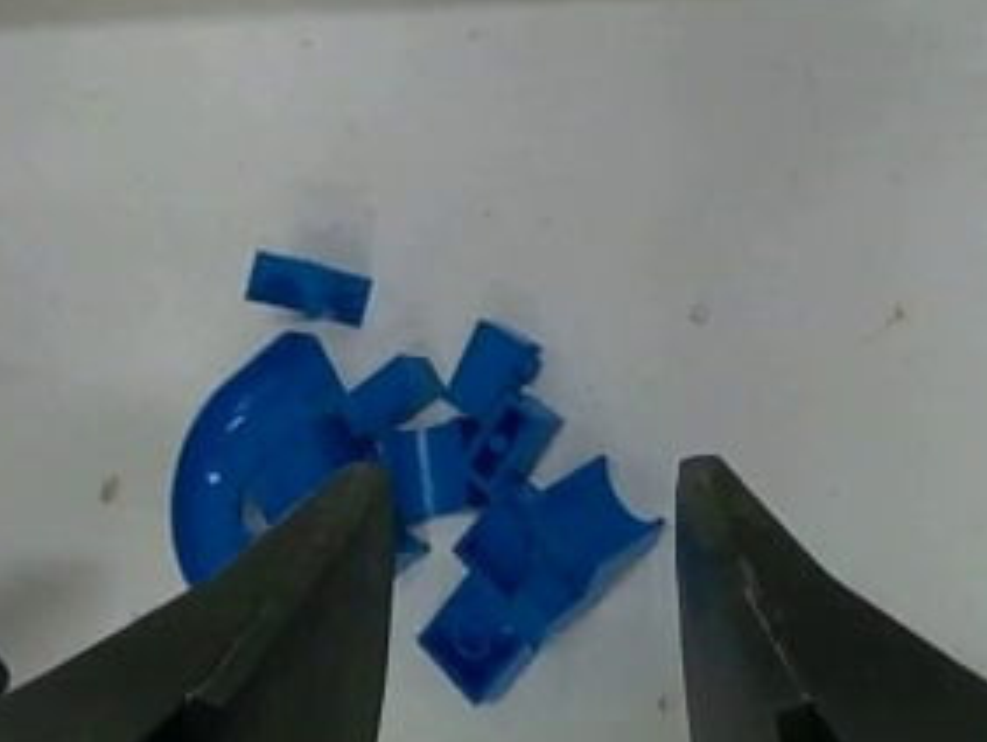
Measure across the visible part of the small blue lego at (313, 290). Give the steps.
Actual span ≈ 2.1 cm
Endpoints: (254, 273), (365, 305)
Apparent span = √((365 - 254)² + (305 - 273)²) = 116 px
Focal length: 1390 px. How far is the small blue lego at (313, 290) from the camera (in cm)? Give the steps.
Depth = focal length · actual span / apparent span = 1390 · 2.1 / 116 = 25.2 cm
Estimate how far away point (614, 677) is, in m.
0.23
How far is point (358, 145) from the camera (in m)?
0.26
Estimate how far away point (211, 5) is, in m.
0.28
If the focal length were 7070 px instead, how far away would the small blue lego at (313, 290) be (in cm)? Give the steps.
Depth = focal length · actual span / apparent span = 7070 · 2.1 / 116 = 128.0 cm
